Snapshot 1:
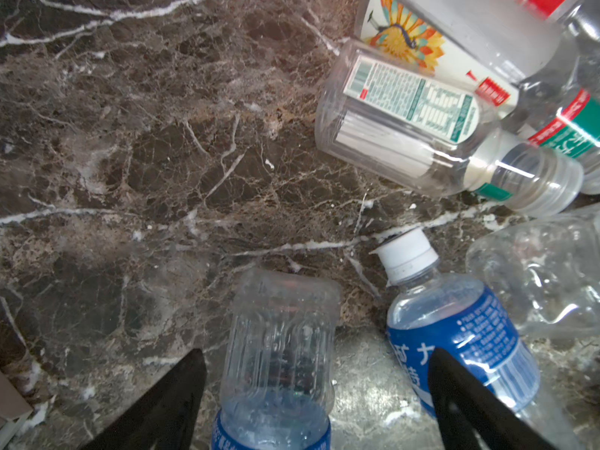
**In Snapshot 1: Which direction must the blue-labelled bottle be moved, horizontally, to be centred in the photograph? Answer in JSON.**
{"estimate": "left"}

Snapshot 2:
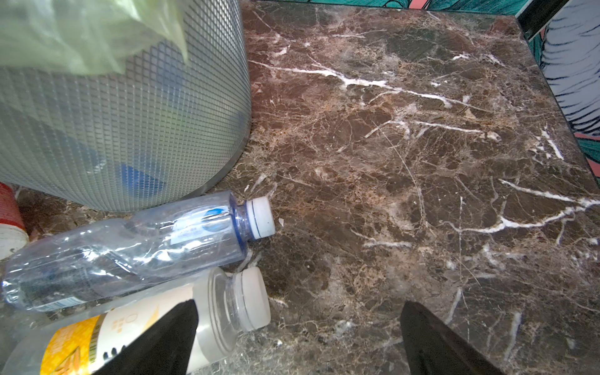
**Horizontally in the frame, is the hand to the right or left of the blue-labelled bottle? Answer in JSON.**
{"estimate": "right"}

